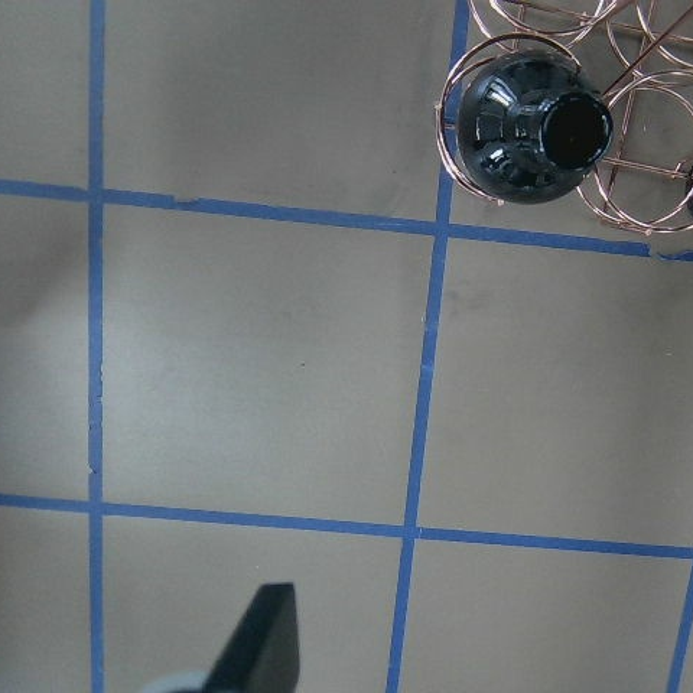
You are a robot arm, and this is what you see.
Width across the bottle at (534, 126), please.
[A] 0.07m
[B] 0.32m
[C] 0.03m
[D] 0.15m
Answer: A
